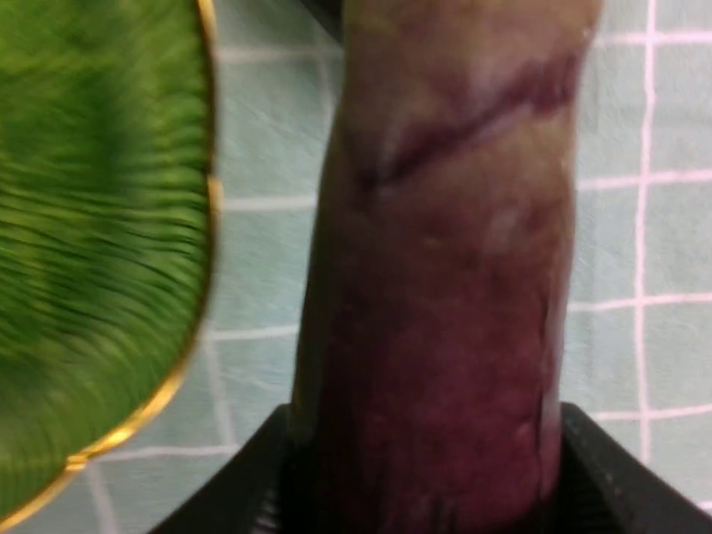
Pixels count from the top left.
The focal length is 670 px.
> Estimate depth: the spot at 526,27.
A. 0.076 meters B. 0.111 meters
A
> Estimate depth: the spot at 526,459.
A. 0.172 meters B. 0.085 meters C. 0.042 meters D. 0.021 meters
B
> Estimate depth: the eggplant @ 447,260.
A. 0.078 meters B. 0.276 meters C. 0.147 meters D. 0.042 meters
A
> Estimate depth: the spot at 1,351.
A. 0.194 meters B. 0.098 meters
A
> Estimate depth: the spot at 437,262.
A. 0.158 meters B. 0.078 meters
B
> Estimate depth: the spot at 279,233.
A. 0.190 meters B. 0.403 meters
A
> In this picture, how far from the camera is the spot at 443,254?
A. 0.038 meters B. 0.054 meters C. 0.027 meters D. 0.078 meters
D
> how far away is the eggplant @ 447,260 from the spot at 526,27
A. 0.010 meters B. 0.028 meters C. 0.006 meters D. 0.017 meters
B
